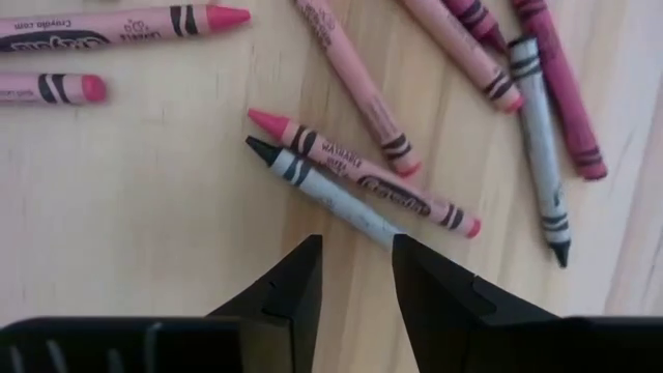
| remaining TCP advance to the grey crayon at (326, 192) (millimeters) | 12 |
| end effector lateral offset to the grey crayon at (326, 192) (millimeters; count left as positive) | 12 |
